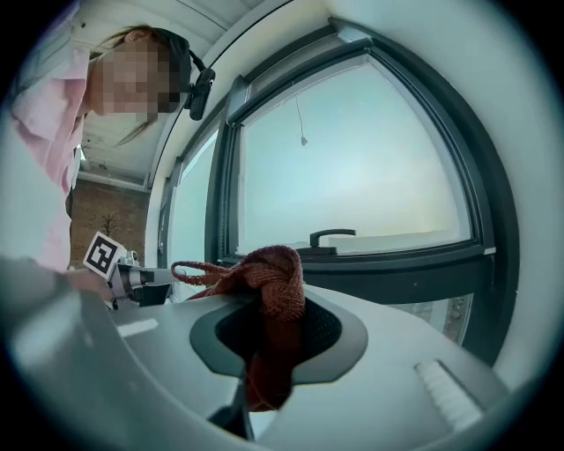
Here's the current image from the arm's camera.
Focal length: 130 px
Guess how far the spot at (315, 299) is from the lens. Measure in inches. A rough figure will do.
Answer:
3 in.
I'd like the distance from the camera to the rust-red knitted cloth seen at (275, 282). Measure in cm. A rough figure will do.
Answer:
8 cm.
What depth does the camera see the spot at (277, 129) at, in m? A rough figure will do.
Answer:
0.55 m.
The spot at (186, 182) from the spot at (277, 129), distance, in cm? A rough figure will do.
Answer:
143 cm.
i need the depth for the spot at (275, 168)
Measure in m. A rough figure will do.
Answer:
0.53 m.
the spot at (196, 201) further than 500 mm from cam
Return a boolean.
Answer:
True
